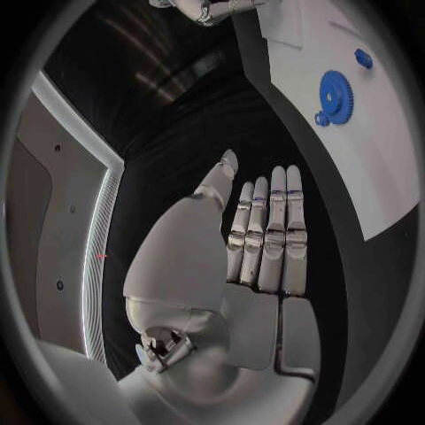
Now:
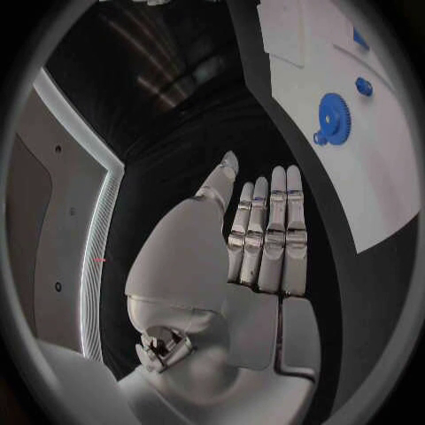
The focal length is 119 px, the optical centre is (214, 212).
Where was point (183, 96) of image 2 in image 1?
[182, 89]
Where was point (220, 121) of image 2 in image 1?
[220, 114]
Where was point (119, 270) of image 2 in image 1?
[121, 267]
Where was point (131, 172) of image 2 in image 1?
[131, 168]
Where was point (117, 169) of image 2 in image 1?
[117, 166]
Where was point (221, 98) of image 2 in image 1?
[221, 91]
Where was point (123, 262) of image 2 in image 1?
[124, 259]
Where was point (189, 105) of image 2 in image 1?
[188, 99]
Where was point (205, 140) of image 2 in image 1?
[205, 133]
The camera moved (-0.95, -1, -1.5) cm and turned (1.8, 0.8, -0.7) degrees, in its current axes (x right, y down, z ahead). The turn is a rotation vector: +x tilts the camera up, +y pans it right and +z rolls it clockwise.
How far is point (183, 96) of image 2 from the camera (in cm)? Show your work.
Same point in image 1: (182, 89)
Lens distortion: too large to triangulate
Depth ≈ 101.7 cm
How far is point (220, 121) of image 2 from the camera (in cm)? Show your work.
Same point in image 1: (220, 114)
Lens distortion: too large to triangulate
Depth ≈ 103.0 cm
